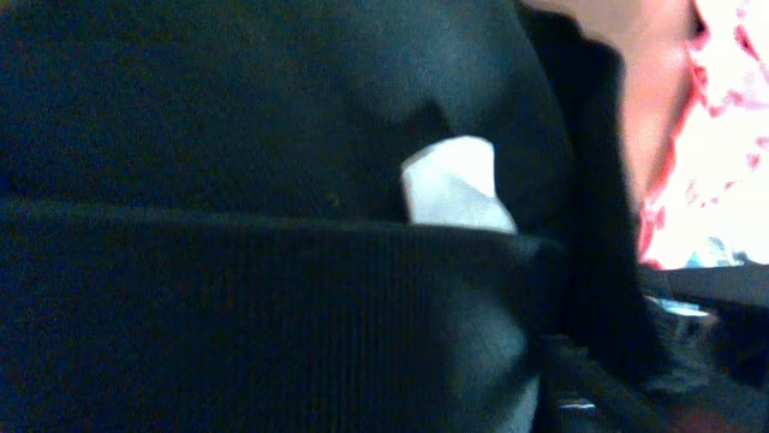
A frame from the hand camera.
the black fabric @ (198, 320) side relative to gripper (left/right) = Left
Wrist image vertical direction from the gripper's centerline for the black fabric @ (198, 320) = Up
